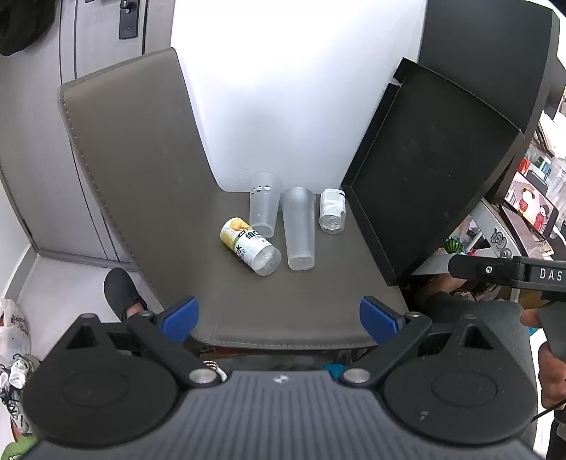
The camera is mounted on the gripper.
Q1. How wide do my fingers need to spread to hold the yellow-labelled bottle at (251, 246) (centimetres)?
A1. About 5.9 cm.

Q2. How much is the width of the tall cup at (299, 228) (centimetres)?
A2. I'd put it at 6.3 cm.

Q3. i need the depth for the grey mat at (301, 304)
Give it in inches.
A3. About 18.7 in from the camera.

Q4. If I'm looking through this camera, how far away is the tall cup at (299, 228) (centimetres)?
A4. Around 54.1 cm.

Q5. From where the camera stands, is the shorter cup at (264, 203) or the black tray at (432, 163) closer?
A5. The black tray sits closer.

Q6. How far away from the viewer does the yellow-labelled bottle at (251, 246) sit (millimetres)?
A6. Maybe 489 mm.

